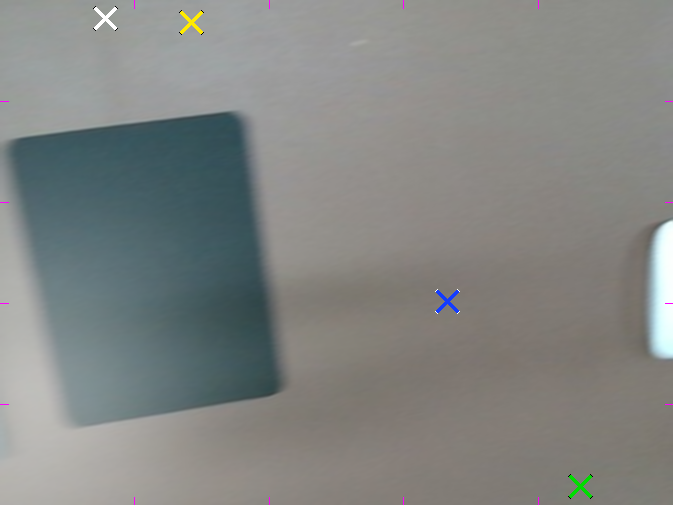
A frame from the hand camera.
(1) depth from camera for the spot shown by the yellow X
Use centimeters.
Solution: 46.7 centimetres
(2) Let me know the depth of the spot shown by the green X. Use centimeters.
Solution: 56.8 centimetres
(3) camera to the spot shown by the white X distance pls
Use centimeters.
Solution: 45.7 centimetres
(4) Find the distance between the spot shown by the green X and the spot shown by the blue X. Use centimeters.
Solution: 20.6 centimetres
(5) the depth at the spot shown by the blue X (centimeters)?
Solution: 52.5 centimetres
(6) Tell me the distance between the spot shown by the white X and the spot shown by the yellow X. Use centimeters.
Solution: 5.6 centimetres
